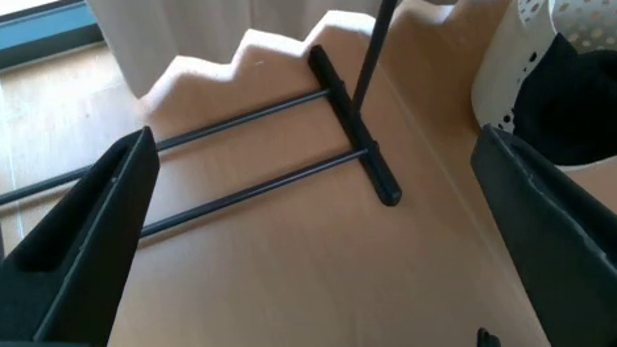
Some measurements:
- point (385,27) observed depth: 67.7 centimeters
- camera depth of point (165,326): 75.6 centimeters
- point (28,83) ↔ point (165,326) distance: 62.6 centimeters
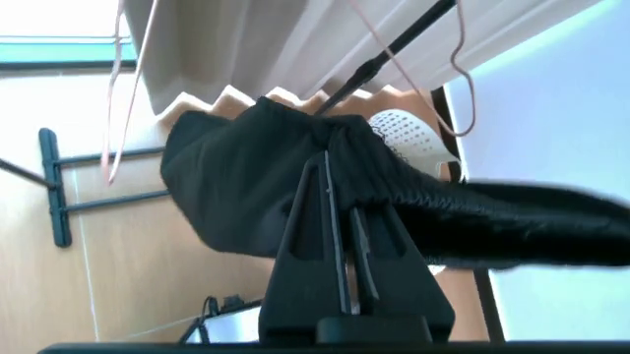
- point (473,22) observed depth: 103.4 centimeters
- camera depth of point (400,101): 169.0 centimeters
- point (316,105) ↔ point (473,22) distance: 70.3 centimeters
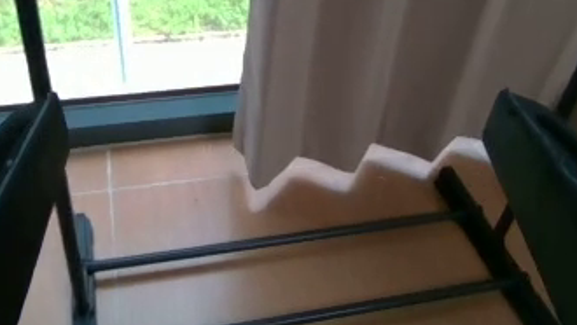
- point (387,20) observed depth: 103.0 centimeters
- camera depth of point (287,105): 106.9 centimeters
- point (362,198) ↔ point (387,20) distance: 37.7 centimeters
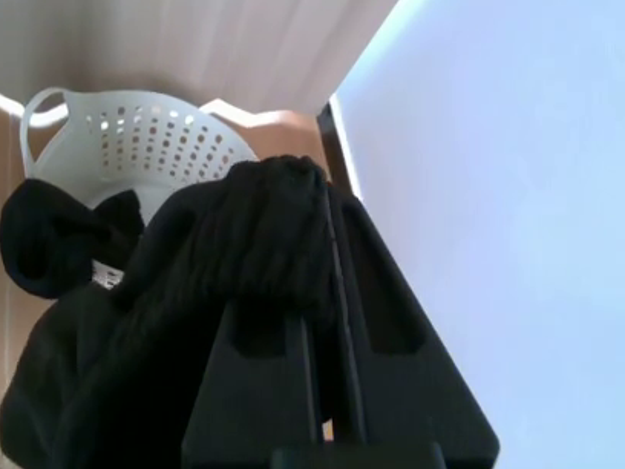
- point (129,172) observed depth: 114.5 centimeters
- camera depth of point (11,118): 114.0 centimeters
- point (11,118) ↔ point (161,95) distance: 46.2 centimeters
